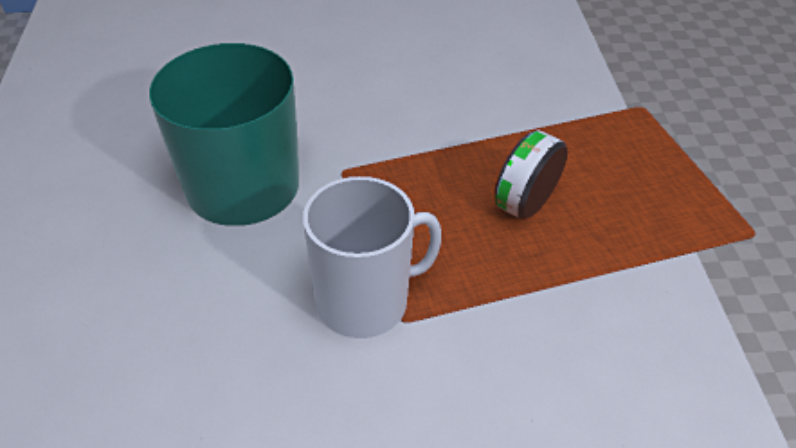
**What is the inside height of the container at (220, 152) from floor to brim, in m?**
About 0.129 m.

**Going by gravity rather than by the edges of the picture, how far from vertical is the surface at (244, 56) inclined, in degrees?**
About 1 degree.

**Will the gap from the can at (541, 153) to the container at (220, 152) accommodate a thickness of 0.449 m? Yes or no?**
No.

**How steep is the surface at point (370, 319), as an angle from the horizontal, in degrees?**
About 89 degrees.

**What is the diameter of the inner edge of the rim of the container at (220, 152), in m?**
About 0.135 m.

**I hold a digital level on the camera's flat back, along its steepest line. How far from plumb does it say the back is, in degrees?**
About 46 degrees.

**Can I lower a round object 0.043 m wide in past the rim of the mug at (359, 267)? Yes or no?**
Yes.

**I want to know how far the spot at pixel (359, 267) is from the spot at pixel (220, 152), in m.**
About 0.191 m.

